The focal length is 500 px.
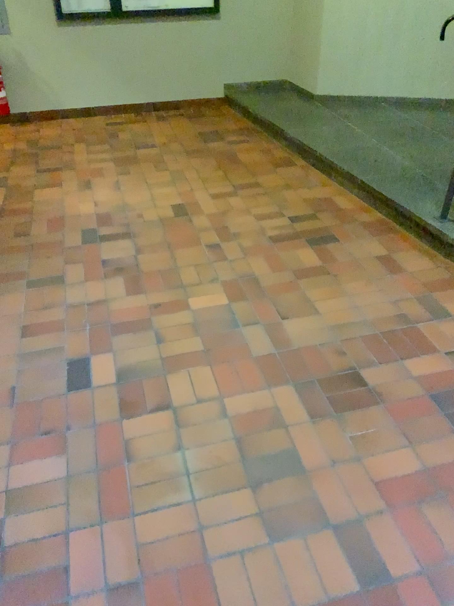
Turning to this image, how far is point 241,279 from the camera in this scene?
9.02ft

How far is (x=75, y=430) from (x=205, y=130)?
3577 mm

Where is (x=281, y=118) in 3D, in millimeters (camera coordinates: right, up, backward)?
(510, 1639, -4633)

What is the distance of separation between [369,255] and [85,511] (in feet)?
6.72

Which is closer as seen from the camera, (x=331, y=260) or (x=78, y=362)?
(x=78, y=362)

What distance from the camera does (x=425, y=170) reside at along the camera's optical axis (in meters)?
3.53

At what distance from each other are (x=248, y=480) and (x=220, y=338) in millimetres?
766

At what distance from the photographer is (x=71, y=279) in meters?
2.76

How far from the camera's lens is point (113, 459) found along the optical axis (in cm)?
181

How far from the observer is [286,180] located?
12.5 feet

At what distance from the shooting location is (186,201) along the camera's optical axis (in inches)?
140

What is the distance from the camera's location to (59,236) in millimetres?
3150

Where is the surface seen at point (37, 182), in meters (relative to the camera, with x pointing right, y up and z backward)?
(-1.44, 0.87, -3.85)

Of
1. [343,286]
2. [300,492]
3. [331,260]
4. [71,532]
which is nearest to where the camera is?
[71,532]

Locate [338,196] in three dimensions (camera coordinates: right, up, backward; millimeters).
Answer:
(793, 707, -3557)

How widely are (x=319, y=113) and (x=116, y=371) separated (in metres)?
3.50

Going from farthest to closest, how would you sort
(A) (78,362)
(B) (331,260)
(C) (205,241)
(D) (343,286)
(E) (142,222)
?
(E) (142,222), (C) (205,241), (B) (331,260), (D) (343,286), (A) (78,362)

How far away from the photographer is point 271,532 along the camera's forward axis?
1581 millimetres

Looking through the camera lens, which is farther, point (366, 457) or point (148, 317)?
point (148, 317)

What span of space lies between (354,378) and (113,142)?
134 inches

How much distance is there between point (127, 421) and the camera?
196cm

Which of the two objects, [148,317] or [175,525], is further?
[148,317]

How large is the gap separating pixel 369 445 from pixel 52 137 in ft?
13.6
